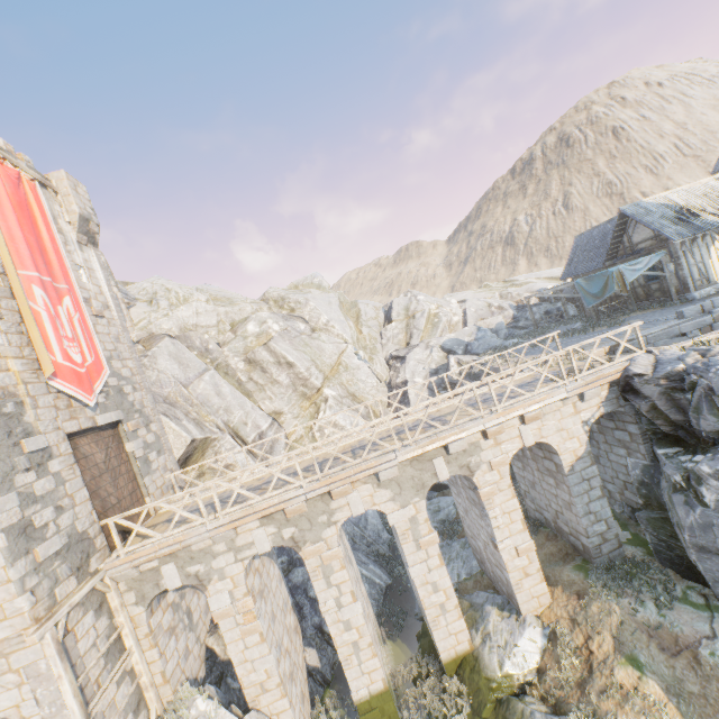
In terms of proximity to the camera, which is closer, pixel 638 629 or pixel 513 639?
pixel 638 629

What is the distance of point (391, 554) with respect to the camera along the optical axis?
19703mm

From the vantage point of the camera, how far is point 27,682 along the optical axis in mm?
8031

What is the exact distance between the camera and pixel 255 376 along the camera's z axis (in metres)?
26.6

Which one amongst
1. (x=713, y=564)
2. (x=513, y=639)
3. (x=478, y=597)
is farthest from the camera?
(x=478, y=597)

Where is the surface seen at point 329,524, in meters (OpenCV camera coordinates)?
(-0.93, 5.15, 11.25)

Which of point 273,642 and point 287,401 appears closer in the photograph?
point 273,642

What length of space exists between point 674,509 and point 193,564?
559 inches

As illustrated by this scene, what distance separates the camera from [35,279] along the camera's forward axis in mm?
11523

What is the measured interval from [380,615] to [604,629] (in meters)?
8.95

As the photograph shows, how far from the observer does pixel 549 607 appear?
469 inches

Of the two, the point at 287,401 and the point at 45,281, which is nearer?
the point at 45,281

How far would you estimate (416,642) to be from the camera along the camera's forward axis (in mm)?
14141

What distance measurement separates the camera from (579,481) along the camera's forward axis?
12148mm

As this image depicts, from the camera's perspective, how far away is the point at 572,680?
9898mm

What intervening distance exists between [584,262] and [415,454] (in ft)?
81.0

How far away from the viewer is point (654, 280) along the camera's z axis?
22.0 m

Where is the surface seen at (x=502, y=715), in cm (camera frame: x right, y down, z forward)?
(390, 969, 980)

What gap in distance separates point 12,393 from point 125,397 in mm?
5166

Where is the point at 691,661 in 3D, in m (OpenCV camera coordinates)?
(8.28, 7.53, 8.97)

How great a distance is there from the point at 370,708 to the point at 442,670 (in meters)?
2.71

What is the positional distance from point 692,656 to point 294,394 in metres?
22.6

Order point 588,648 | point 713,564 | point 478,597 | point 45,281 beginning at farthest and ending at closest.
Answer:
point 478,597 > point 45,281 > point 588,648 > point 713,564
